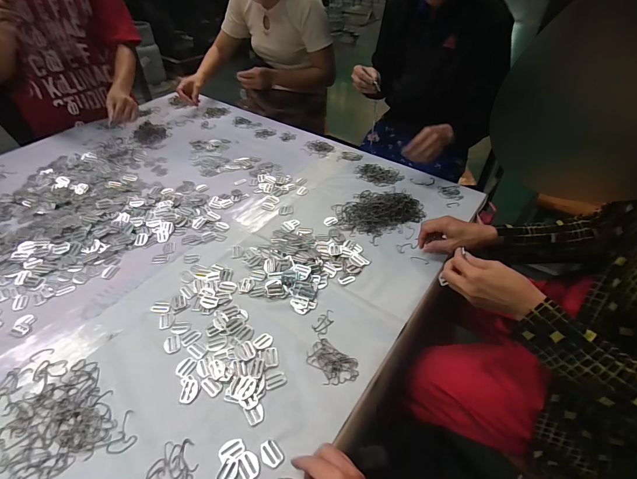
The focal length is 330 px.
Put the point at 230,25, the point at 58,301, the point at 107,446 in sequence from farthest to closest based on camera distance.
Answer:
the point at 230,25 → the point at 58,301 → the point at 107,446

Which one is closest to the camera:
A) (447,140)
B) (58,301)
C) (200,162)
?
(58,301)

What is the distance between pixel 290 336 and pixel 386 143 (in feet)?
2.737

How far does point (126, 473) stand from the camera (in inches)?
16.38

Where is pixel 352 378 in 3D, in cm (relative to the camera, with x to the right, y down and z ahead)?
(5.2, 21.1, 50.0)

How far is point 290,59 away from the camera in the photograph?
124.0 centimetres

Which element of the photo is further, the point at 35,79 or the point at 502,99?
the point at 35,79

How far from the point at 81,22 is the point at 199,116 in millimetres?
418

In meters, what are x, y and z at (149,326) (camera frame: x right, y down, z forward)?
(-0.290, 0.150, 0.567)

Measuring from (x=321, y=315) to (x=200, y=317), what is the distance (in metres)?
0.213

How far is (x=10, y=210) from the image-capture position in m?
0.806

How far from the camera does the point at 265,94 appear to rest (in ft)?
4.281

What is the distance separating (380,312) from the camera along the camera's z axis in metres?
0.587

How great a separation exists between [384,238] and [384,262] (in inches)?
2.79

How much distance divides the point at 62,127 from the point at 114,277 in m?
0.811

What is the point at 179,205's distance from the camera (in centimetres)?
79.9

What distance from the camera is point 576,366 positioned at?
1.353 feet

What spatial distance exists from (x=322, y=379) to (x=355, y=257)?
260 millimetres

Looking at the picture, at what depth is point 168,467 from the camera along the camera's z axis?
0.420 metres

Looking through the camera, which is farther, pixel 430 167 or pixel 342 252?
pixel 430 167

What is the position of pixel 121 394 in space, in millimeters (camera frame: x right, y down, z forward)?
(-290, 228, 485)

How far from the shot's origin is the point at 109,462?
0.425m

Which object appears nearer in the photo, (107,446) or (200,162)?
(107,446)
